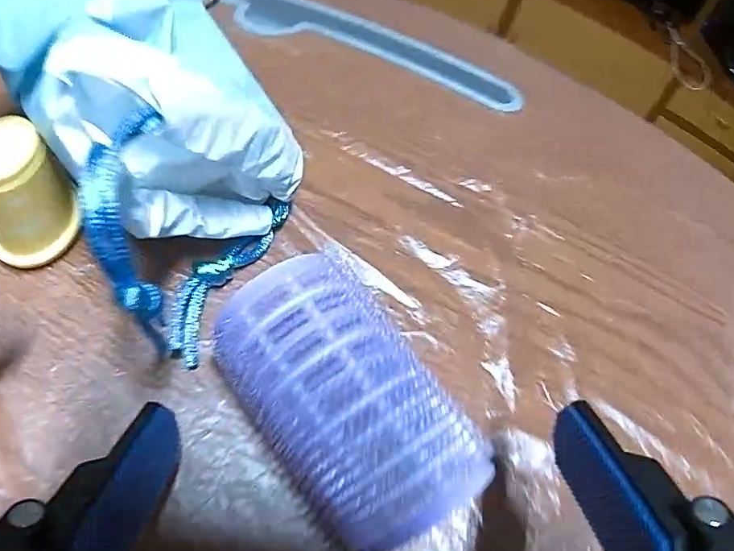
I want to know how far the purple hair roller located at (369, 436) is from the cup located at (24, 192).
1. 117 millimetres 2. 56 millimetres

1. 117 millimetres

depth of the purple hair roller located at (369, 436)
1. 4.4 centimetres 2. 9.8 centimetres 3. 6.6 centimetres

2. 9.8 centimetres

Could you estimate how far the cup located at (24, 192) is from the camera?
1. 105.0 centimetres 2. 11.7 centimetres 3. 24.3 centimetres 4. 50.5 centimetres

2. 11.7 centimetres

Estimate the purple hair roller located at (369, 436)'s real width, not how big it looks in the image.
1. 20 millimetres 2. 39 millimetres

2. 39 millimetres

